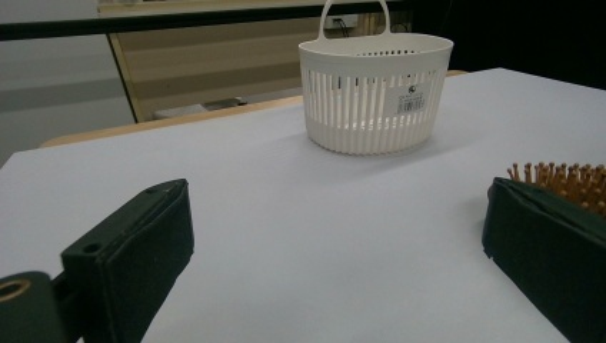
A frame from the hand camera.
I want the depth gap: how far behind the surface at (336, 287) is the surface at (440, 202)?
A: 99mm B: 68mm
B
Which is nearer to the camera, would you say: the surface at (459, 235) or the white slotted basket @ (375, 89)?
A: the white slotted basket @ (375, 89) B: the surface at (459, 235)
B
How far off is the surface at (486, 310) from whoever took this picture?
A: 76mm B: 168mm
B
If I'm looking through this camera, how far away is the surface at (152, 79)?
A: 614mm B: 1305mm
B
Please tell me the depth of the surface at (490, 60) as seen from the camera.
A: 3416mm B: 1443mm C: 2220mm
B
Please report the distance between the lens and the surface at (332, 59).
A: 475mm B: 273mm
B
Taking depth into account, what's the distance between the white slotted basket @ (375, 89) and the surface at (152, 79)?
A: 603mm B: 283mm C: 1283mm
C
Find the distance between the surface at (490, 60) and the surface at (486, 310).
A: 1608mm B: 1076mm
A
